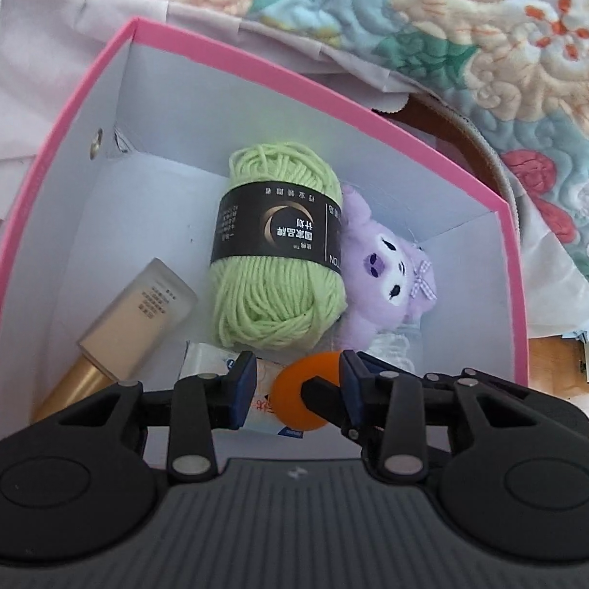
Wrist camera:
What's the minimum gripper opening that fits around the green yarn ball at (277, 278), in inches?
2.9 inches
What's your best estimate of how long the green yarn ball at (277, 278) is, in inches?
4.7 inches
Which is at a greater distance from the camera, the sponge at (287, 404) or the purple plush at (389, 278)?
the purple plush
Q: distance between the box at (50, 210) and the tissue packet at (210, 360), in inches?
4.6 inches
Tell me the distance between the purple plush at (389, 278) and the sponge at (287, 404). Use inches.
4.0 inches
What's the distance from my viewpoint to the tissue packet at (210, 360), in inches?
7.7 inches
